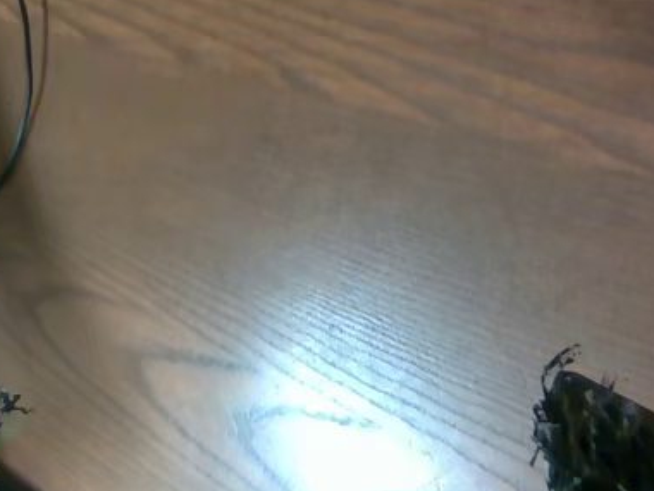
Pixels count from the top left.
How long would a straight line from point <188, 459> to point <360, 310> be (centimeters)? roughly 17.0 centimeters
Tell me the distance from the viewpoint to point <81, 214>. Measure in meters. roughly 0.409 meters
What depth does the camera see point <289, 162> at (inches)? roughly 13.9 inches
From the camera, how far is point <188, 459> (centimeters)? roughly 39.1 centimeters
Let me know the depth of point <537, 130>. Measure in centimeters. roughly 30.7 centimeters
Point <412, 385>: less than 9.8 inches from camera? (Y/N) N
